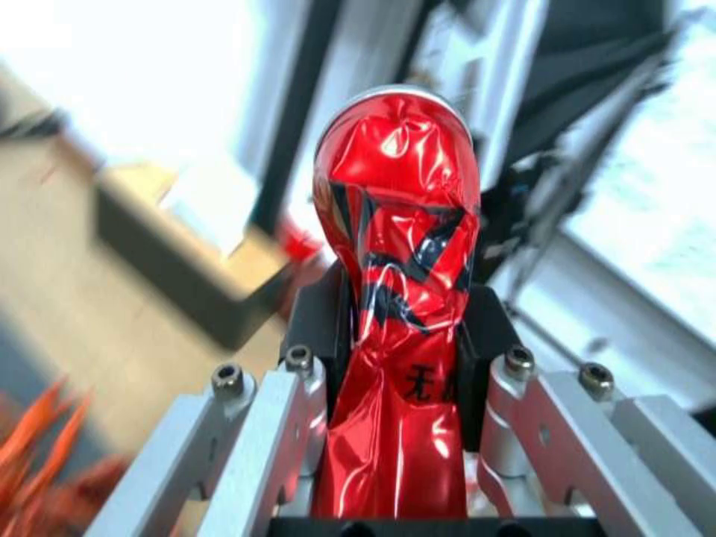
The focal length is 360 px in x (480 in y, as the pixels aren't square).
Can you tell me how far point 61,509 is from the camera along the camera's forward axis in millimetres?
301

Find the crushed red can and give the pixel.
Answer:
(400, 298)

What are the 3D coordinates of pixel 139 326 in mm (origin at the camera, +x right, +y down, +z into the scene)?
(-298, 59, 484)

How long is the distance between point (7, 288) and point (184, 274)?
0.643ft

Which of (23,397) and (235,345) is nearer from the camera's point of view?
(23,397)

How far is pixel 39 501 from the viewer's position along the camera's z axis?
298mm

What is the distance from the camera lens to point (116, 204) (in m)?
0.505

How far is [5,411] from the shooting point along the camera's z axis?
352 millimetres

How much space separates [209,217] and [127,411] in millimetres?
200

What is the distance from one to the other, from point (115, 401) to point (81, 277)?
0.555 ft

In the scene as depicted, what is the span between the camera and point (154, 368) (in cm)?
45.5

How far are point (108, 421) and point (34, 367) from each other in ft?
0.303

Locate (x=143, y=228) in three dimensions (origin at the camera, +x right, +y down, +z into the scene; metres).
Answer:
(-0.299, -0.041, 0.495)

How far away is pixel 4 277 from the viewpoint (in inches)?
17.34

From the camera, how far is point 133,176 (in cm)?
53.6

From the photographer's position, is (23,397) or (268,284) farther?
(268,284)

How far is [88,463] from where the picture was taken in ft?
1.159
